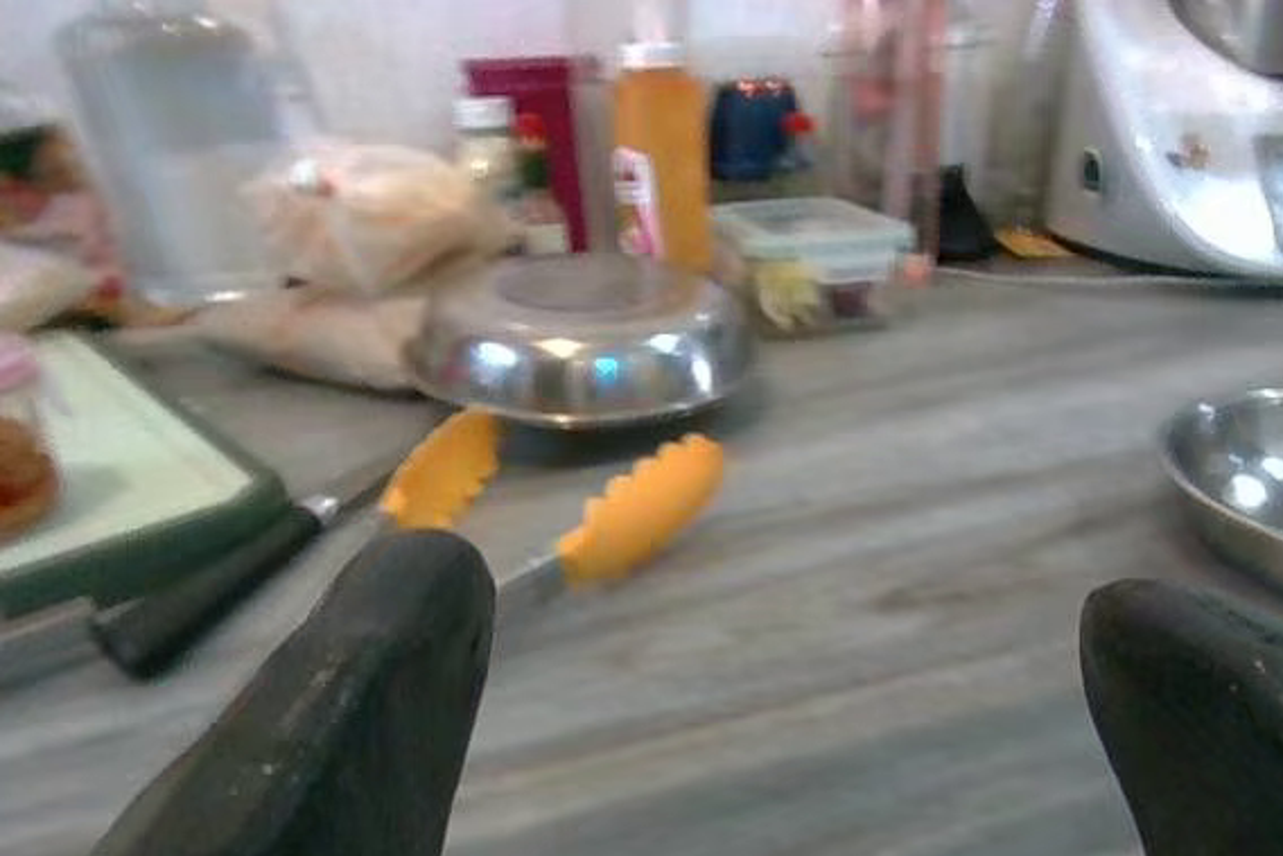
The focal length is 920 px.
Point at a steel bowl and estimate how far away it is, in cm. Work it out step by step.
Location: (599, 339)
Edge pixels: (407, 351), (748, 332)
Apparent size = √((748 - 407)² + (351 - 332)²) = 342 px
True size ≈ 16.5 cm
Distance = focal length × true size / apparent size = 920 × 16.5 / 342 = 44.4 cm
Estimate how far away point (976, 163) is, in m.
0.762
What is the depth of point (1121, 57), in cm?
62.4
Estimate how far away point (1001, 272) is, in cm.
70.0
